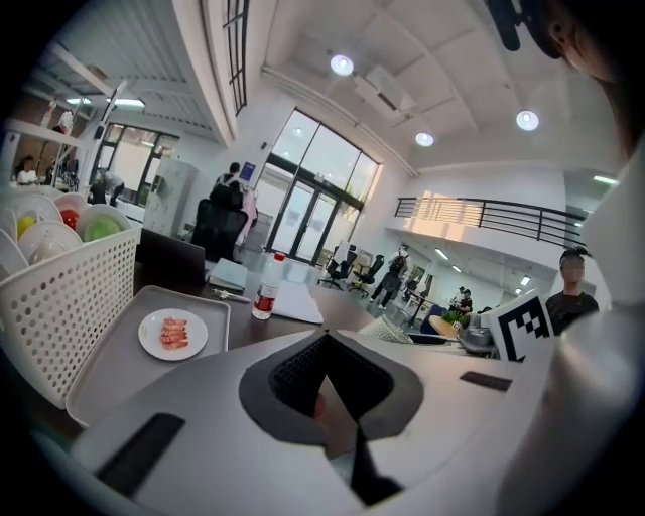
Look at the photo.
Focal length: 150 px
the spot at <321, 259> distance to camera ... 5.018 meters.
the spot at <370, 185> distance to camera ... 5.032 meters.
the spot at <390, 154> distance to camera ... 4.562 meters.
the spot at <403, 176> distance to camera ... 5.196 meters.
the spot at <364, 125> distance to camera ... 3.683 meters.
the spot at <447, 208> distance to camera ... 3.642 meters.
